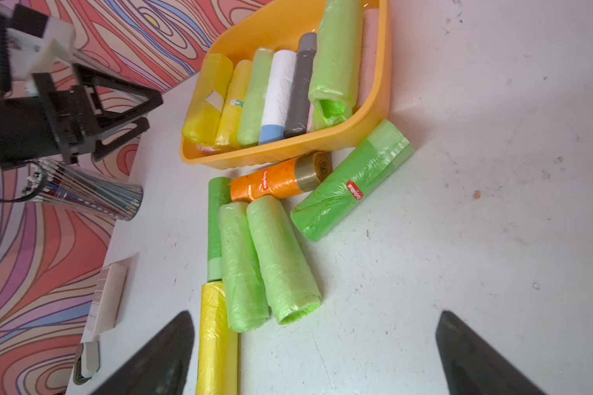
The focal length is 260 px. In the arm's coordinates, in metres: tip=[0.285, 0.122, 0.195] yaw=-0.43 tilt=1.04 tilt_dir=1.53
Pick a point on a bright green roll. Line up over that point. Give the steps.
Bright green roll: at (382, 152)
Spot straight below the gripper: (426, 321)
Offset right in the picture ≈ -0.009 m
Offset up in the picture ≈ 0.143 m
Picture right, in the arm's axes = (cos(yaw), sin(yaw)) = (cos(-0.43), sin(-0.43)) = (0.909, -0.417)
Picture up, in the arm's axes = (-sin(yaw), cos(yaw)) = (0.417, 0.909)
Move = offset right · picture right + offset up · picture up = -0.009 · (0.909, -0.417) + 0.143 · (0.417, 0.909) = (0.051, 0.134) m
New position = tip + move = (0.285, 0.122) + (0.051, 0.134) = (0.336, 0.256) m
Length of the move = √(0.051² + 0.134²) = 0.143 m
Already lined up (within 0.02 m)? 0.143 ≥ 0.02, so no
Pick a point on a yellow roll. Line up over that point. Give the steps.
Yellow roll: at (214, 366)
Spot straight below the gripper: (426, 321)
Offset right in the picture ≈ -0.241 m
Offset up in the picture ≈ -0.047 m
Picture right, in the arm's axes = (cos(yaw), sin(yaw)) = (cos(-0.43), sin(-0.43)) = (0.909, -0.417)
Picture up, in the arm's axes = (-sin(yaw), cos(yaw)) = (0.417, 0.909)
Move = offset right · picture right + offset up · picture up = -0.241 · (0.909, -0.417) + (-0.047) · (0.417, 0.909) = (-0.239, 0.058) m
New position = tip + move = (0.285, 0.122) + (-0.239, 0.058) = (0.046, 0.180) m
Length of the move = √((-0.239)² + 0.058²) = 0.246 m
Already lined up (within 0.02 m)? 0.246 ≥ 0.02, so no
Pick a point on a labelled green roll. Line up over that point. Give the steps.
Labelled green roll: at (247, 307)
Spot straight below the gripper: (426, 321)
Offset right in the picture ≈ -0.185 m
Offset up in the picture ≈ 0.011 m
Picture right, in the arm's axes = (cos(yaw), sin(yaw)) = (cos(-0.43), sin(-0.43)) = (0.909, -0.417)
Picture up, in the arm's axes = (-sin(yaw), cos(yaw)) = (0.417, 0.909)
Move = offset right · picture right + offset up · picture up = -0.185 · (0.909, -0.417) + 0.011 · (0.417, 0.909) = (-0.164, 0.087) m
New position = tip + move = (0.285, 0.122) + (-0.164, 0.087) = (0.121, 0.209) m
Length of the move = √((-0.164)² + 0.087²) = 0.186 m
Already lined up (within 0.02 m)? 0.186 ≥ 0.02, so no
